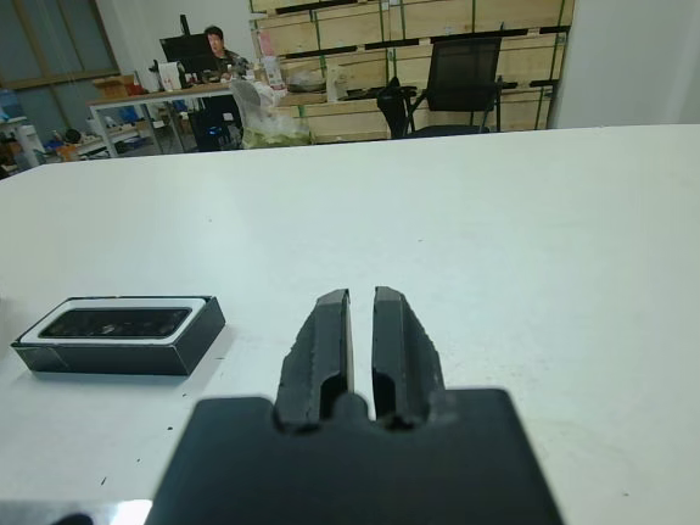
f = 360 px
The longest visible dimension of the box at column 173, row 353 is 12 centimetres.
